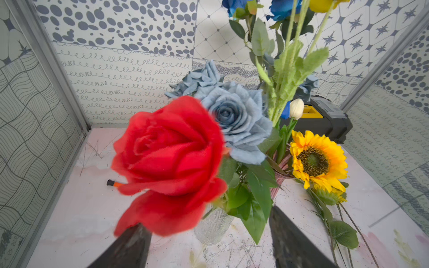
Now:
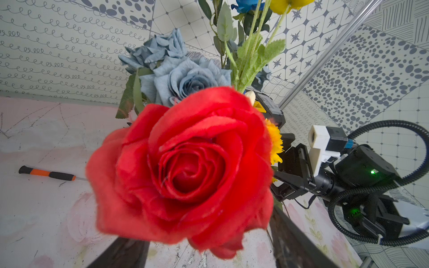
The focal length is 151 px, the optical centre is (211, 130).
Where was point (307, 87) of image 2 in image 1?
[383, 78]
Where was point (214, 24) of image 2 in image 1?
[249, 41]
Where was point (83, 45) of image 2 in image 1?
[144, 81]
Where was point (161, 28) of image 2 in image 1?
[202, 53]
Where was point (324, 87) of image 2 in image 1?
[412, 75]
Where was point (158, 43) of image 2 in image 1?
[192, 77]
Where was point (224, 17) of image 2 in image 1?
[258, 32]
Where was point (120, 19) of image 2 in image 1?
[169, 54]
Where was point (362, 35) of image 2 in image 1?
out of view
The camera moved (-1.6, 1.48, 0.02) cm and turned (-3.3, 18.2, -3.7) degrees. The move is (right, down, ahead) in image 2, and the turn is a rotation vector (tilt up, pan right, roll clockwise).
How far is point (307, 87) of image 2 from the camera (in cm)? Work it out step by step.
Match in image 1: (383, 78)
Lens distortion: small
Without the rotation = (383, 78) rotated by (3.3, -18.2, 3.7) degrees = (304, 89)
Disparity in x = 304 − 307 = -3 px, too small to triangulate
Depth ≈ 84.6 cm
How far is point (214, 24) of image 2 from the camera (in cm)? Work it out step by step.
Match in image 1: (249, 41)
Lens distortion: small, but non-square pixels can throw off triangulation
Depth ≈ 29.0 cm
